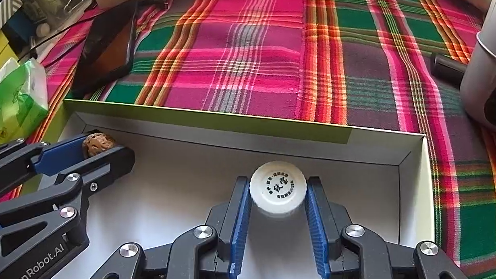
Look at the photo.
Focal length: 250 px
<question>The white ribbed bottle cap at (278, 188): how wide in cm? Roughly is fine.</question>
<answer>3 cm</answer>
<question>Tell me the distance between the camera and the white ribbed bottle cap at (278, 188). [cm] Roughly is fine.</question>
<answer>11 cm</answer>
